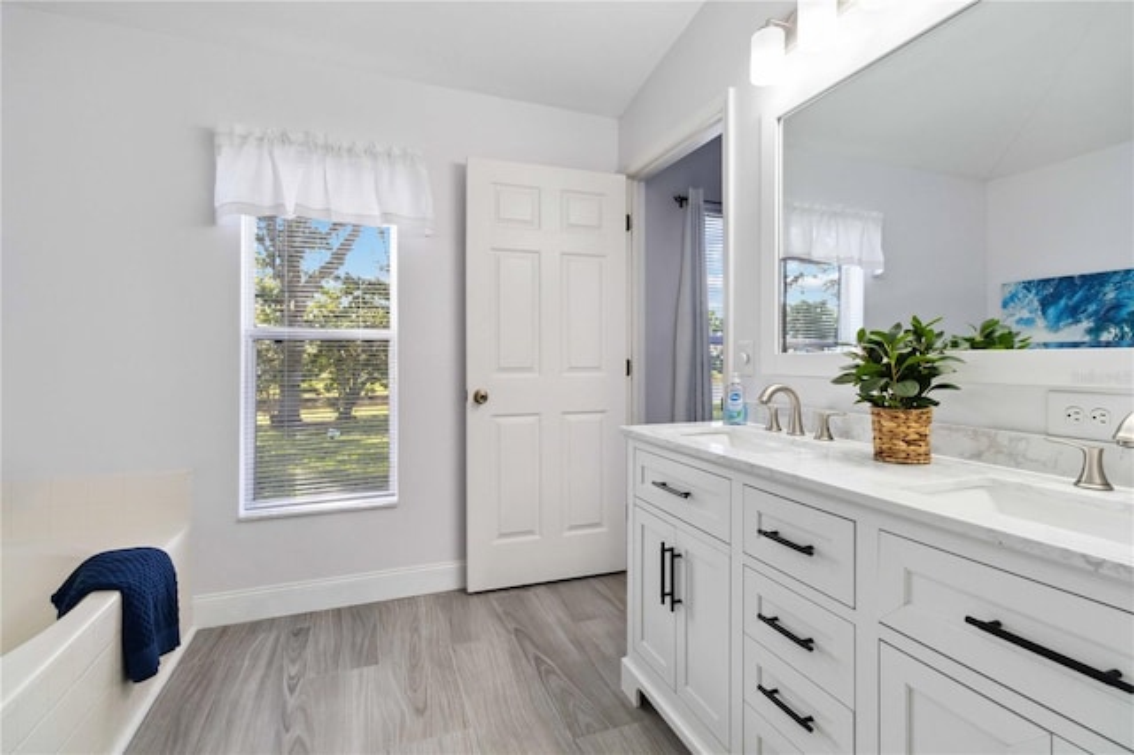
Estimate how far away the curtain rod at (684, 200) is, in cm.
326.8
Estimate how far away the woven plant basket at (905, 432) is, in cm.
121.1
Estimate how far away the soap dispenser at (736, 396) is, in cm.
188.1
